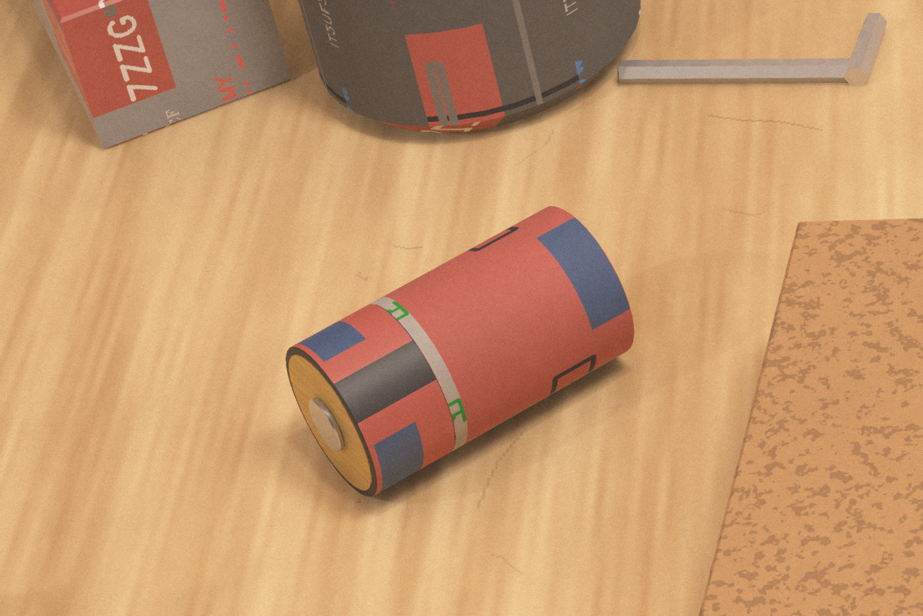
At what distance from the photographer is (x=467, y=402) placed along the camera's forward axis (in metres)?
0.57

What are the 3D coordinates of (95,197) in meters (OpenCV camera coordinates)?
(-0.085, -0.026, 0.685)

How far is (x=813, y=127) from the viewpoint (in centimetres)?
64.5

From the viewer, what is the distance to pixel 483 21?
2.130 feet

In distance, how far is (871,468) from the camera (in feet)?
1.63

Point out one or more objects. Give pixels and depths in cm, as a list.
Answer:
- hex key (763, 68): 66.0 cm

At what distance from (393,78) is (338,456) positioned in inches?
4.59

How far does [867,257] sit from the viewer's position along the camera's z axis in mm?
544

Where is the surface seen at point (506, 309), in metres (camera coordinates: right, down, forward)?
(0.009, 0.000, 0.568)

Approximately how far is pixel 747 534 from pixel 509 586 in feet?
0.23

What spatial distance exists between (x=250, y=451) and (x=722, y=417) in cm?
9.6

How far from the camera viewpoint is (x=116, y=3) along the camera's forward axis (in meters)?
0.68

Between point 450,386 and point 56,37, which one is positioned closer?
point 450,386

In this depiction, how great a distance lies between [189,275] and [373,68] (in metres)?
0.06

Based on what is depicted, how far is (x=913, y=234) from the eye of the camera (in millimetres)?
546

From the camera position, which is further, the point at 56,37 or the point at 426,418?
the point at 56,37

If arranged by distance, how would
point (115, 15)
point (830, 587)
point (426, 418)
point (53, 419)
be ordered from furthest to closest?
point (115, 15) > point (53, 419) > point (426, 418) > point (830, 587)

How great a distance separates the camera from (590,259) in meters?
0.57
